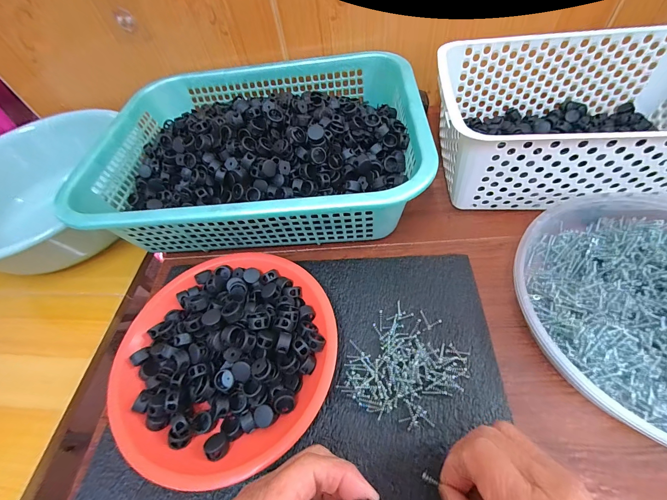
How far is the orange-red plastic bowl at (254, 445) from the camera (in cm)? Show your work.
Edge pixels: (226, 254), (224, 487)
Real size ≈ 20.5 cm
Apparent size = sqrt((226 - 224)^2 + (487 - 254)^2) = 233 px
Focal length ≈ 300 px
Depth = focal length * real size / apparent size = 300 * 20.5 / 233 = 26.4 cm
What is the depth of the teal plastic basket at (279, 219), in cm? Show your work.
Edge pixels: (57, 192), (438, 166)
Real size ≈ 47.4 cm
Apparent size = sqrt((438 - 57)^2 + (192 - 166)^2) = 382 px
Depth = focal length * real size / apparent size = 300 * 47.4 / 382 = 37.2 cm
